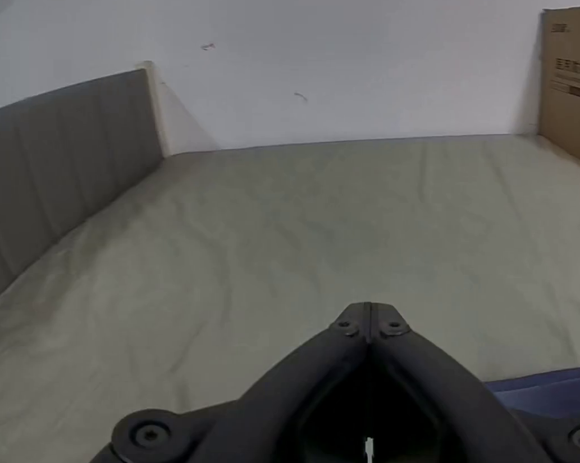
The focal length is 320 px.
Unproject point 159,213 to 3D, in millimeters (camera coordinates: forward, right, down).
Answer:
(764, -326, -32)

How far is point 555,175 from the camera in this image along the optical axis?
0.609 metres

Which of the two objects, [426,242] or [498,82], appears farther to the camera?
[498,82]

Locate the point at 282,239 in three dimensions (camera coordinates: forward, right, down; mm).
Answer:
(594, -14, 14)

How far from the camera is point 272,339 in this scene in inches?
15.72

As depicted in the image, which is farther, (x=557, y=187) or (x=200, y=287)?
(x=557, y=187)

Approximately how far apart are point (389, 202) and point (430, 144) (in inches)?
16.97

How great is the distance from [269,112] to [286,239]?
676 mm

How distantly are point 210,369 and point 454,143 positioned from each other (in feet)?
3.110

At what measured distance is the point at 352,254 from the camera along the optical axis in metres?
0.520

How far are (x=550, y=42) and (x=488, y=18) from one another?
25.3cm

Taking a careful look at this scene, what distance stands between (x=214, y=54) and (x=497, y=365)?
1190 millimetres

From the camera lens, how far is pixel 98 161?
0.858m

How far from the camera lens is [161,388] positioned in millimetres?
350

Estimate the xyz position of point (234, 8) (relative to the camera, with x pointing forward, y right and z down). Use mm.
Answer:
(921, -236, -748)

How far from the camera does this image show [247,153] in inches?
43.28

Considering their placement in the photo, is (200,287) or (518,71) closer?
(200,287)

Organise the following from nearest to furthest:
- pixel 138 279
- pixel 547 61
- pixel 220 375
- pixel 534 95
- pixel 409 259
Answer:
pixel 220 375, pixel 409 259, pixel 138 279, pixel 547 61, pixel 534 95

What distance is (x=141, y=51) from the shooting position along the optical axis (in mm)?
1064

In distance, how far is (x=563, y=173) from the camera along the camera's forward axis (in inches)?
24.08

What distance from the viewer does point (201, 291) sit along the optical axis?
1.637 feet

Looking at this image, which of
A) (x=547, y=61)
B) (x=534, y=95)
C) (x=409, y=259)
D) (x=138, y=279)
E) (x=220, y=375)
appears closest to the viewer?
(x=220, y=375)

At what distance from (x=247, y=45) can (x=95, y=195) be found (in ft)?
2.301
